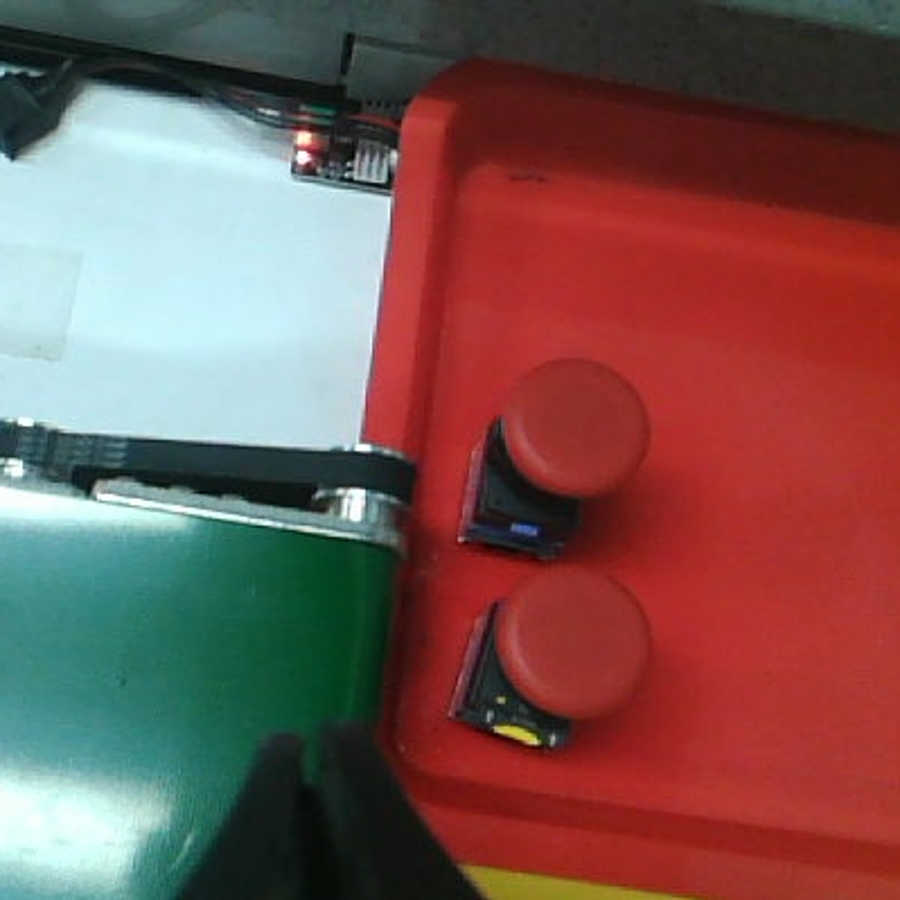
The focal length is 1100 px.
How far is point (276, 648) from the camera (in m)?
0.27
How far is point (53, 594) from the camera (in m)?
0.27
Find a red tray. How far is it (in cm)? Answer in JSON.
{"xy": [810, 294], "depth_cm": 38.8}
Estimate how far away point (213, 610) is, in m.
0.27
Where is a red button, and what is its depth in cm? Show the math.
Pixel: (574, 418)
Opposite edges: (524, 377), (626, 479)
Size in pixels = sqrt((626 - 524)^2 + (479 - 377)^2) = 144 px
Physical size ≈ 3.7 cm
Distance from the camera = focal length * physical size / size in pixels = 1100 * 3.7 / 144 = 28.3 cm
